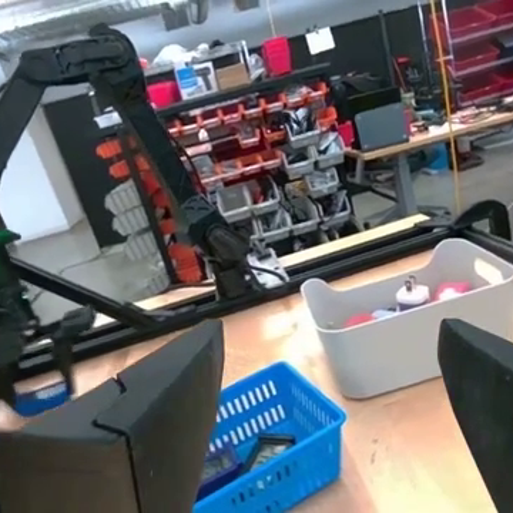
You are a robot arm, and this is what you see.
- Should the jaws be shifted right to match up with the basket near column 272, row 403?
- no
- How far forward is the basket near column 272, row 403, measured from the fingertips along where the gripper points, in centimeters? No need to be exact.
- approximately 25 centimetres
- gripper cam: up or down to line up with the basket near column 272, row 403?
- down
